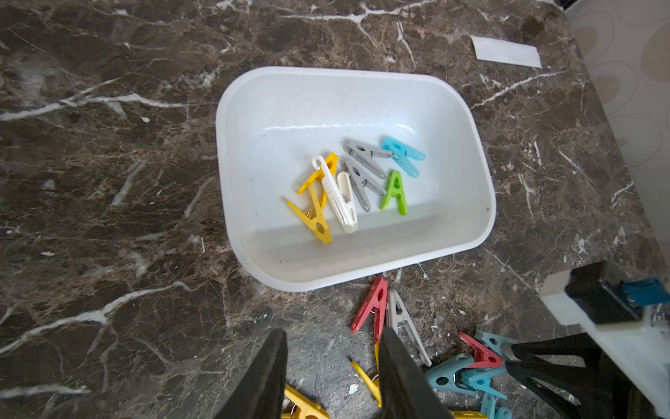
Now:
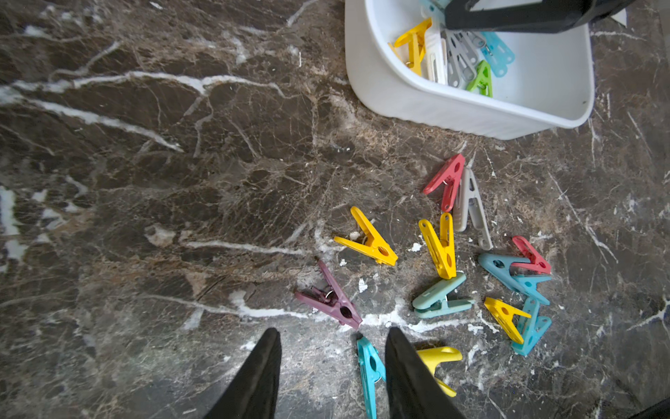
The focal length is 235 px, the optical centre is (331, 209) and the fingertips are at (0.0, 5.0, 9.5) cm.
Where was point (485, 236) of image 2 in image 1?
[422, 353]
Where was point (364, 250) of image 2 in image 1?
out of view
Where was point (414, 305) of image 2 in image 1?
out of view
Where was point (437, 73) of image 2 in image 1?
[341, 214]
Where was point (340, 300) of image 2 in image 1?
out of view
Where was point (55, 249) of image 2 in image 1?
out of view
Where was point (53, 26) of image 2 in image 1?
out of view
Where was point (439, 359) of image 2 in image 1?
out of view
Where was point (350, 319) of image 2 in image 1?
out of view
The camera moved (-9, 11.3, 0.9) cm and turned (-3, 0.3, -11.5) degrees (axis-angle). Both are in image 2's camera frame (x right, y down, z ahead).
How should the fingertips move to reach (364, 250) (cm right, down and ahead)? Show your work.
Match in image 1: out of view, so can't triangulate
Estimated depth ≈ 18.6 cm
Right of the camera = (x − centre x) × depth ÷ focal length = (364 − 331) × 18.6 ÷ 235 = 2.6 cm
Down from the camera = (y − centre y) × depth ÷ focal length = (250 − 209) × 18.6 ÷ 235 = 3.2 cm
Offset = (right, down, depth) − fingertips = (2.6, 3.2, 18.6) − (0.0, 5.0, 9.5) = (2.6, -1.8, 9.1) cm
Between the fingers? no
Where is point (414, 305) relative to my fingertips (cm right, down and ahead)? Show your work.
Match in image 1: out of view, so can't triangulate
Estimated depth ≈ 20.3 cm
Right of the camera ≈ 7.2 cm
Down from the camera ≈ 7.8 cm
Offset = (right, down, depth) − fingertips = (7.2, 7.8, 20.3) − (0.0, 5.0, 9.5) = (7.2, 2.8, 10.8) cm
Between the fingers? no
